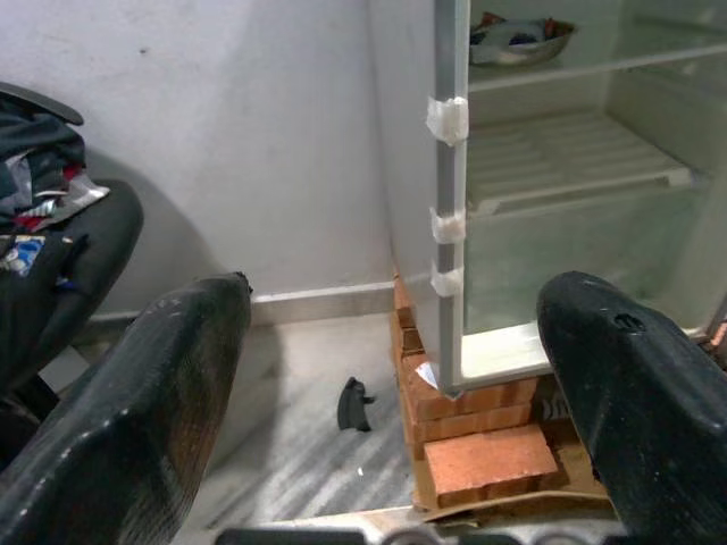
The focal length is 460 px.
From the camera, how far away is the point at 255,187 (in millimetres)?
944

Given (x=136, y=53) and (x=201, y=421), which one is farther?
(x=136, y=53)

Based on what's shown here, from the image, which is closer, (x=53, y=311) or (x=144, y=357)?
(x=144, y=357)

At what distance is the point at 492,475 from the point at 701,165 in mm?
556

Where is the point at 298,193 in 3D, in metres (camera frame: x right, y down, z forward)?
(-0.142, -0.166, 0.956)

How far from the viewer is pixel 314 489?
2.714 ft

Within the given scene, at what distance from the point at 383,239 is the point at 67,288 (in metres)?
0.617

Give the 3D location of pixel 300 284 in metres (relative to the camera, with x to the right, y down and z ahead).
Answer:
(-0.158, 0.028, 1.097)

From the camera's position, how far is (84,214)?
2.373ft

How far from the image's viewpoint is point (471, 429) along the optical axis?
79.4 centimetres

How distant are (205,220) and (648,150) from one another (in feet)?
2.703

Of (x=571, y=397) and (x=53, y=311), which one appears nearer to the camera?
(x=571, y=397)

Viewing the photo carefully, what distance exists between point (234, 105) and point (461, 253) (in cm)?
56.1

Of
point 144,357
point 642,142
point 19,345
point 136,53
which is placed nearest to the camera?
point 144,357

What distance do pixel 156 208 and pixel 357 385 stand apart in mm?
567

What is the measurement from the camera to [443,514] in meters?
0.720

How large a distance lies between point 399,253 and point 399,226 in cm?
8.2

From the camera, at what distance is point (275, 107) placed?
2.812 feet

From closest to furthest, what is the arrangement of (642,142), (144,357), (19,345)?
(144,357)
(19,345)
(642,142)

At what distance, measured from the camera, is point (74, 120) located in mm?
774

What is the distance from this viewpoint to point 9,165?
0.661 metres

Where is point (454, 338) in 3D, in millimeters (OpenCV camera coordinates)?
(119, 89, 617)

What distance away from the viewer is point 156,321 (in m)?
0.070
